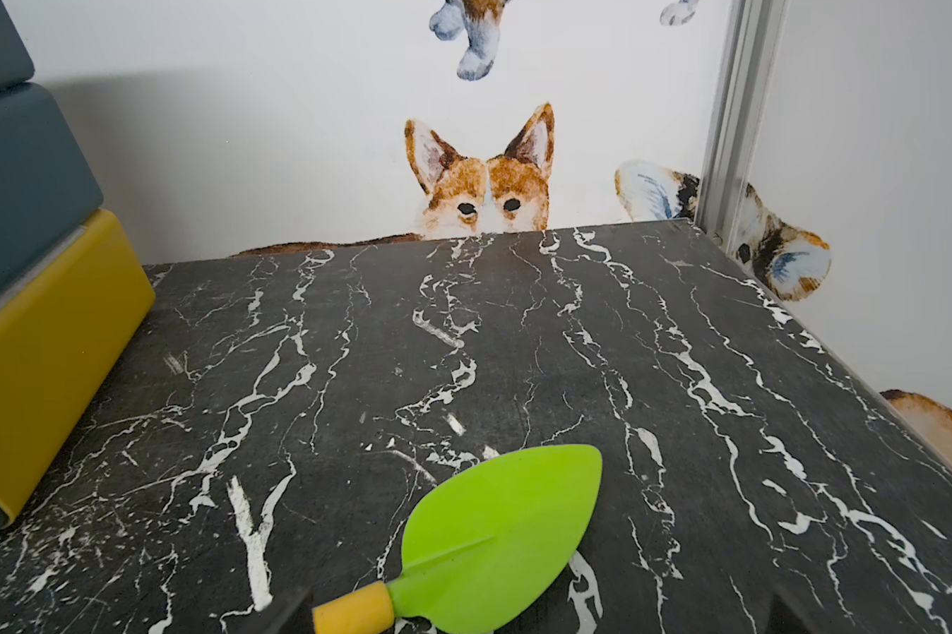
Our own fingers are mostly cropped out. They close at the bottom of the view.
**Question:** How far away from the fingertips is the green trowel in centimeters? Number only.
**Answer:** 12.9

